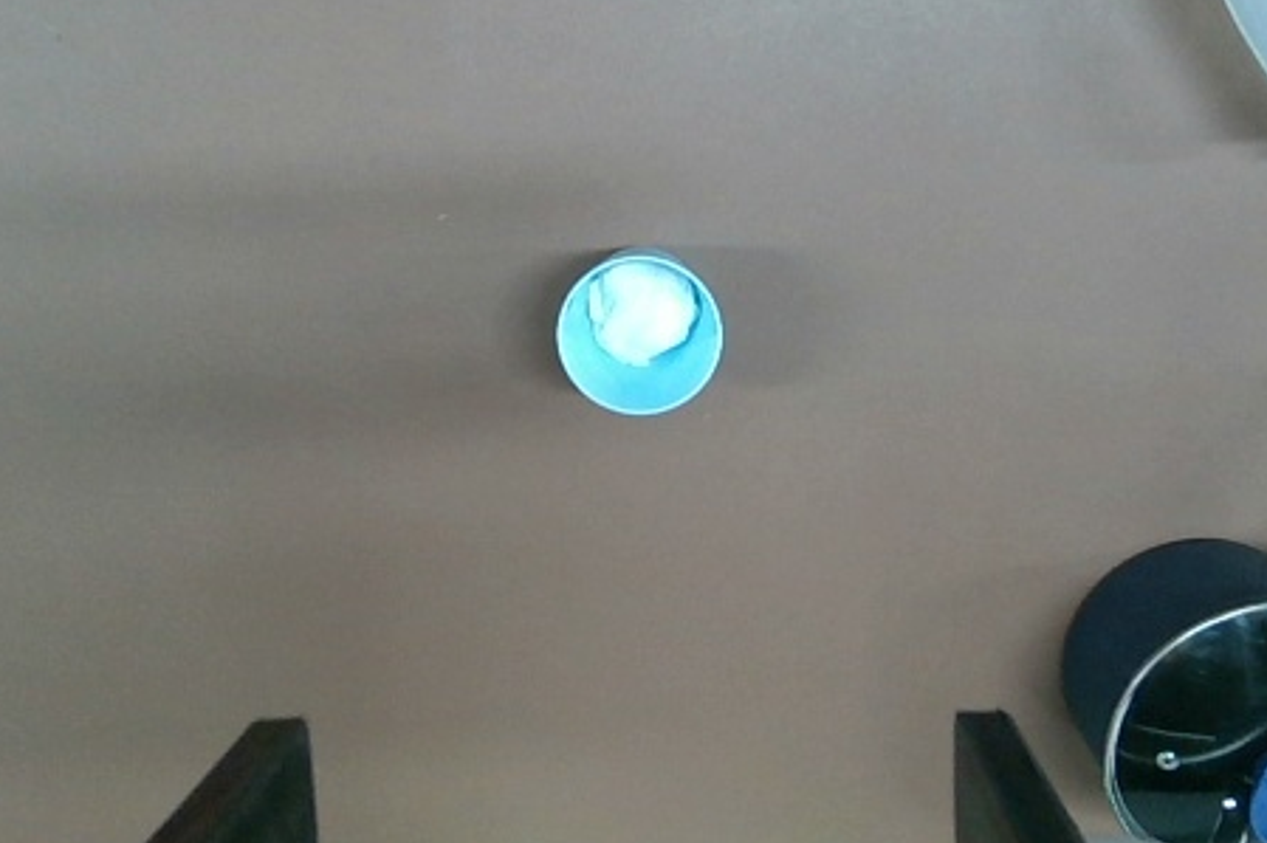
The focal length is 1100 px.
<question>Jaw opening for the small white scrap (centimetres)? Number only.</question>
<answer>5.7</answer>
